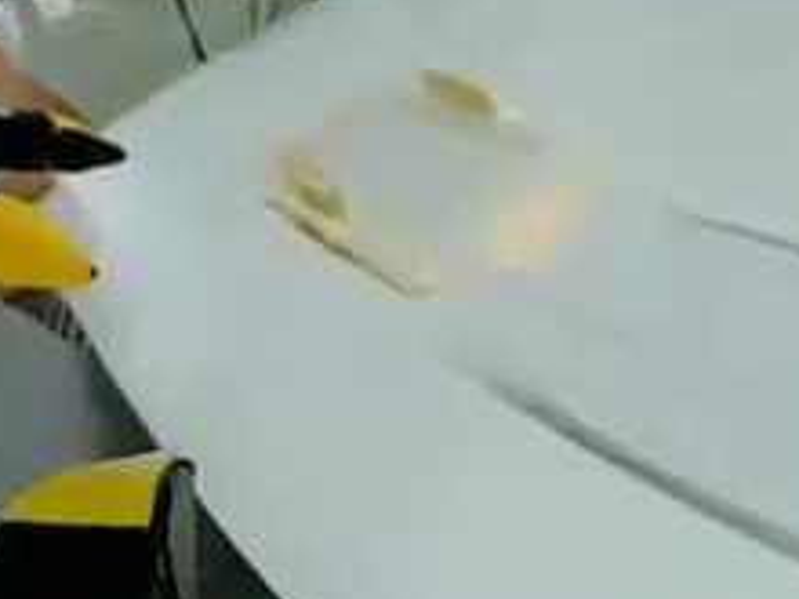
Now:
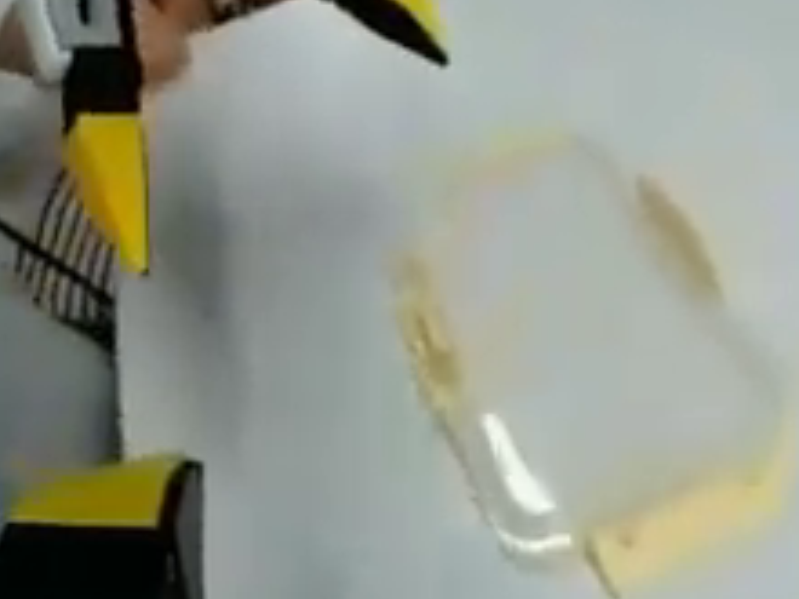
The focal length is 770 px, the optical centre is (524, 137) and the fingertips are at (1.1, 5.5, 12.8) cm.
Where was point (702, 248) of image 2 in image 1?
[479, 93]
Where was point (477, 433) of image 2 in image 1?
[365, 244]
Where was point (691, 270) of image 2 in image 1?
[475, 109]
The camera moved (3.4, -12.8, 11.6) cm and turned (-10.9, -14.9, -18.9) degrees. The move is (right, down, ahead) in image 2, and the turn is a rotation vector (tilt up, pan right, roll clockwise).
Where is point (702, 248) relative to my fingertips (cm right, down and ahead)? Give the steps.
Match in image 1: (479, 93)
Lens distortion: small
Without the rotation = (479, 93) rotated by (10.9, 14.9, 18.9) degrees = (723, -37)
Disparity in y = -37 - 248 = -285 px
Pixels from centre = -37 - 137 = -174 px
Depth = (focal length · move down - pixels from centre · move ahead) / disparity = (770 · (-12.8) - (-174) · 11.6) / (-285) = (-9856 - (-2018.4)) / (-285) = -7837.6 / (-285) = 27.5 cm
Right of the camera ≈ 6.5 cm
Down from the camera ≈ 4.1 cm
From the fingertips = (right, down, depth) - fingertips = (6.5, 4.1, 27.5) - (1.1, 5.5, 12.8) = (5.4, -1.4, 14.7) cm
Between the fingers? no
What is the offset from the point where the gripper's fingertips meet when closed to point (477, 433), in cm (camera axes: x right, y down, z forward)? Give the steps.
Match in image 1: (365, 244)
Lens distortion: large, but it has little effect on this depth
Without the rotation = (365, 244) rotated by (10.9, 14.9, 18.9) degrees = (563, 75)
Disparity in y = 75 - 433 = -358 px
Pixels from centre = 75 - 137 = -62 px
Depth = (focal length · move down - pixels from centre · move ahead) / disparity = (770 · (-12.8) - (-62) · 11.6) / (-358) = (-9856 - (-719.2)) / (-358) = -9136.8 / (-358) = 25.5 cm
Right of the camera ≈ -1.7 cm
Down from the camera ≈ 10.4 cm
From the fingertips = (right, down, depth) - fingertips = (-1.7, 10.4, 25.5) - (1.1, 5.5, 12.8) = (-2.8, 4.9, 12.7) cm
Between the fingers? no
